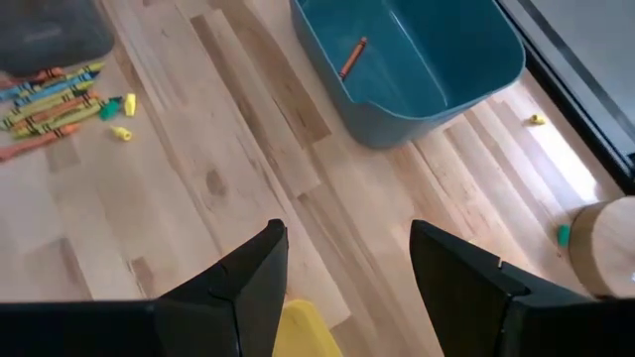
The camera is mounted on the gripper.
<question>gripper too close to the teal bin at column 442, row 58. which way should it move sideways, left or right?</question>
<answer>left</answer>
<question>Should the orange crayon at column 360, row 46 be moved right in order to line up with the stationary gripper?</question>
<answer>no</answer>
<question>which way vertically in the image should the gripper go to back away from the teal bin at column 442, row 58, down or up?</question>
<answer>down</answer>
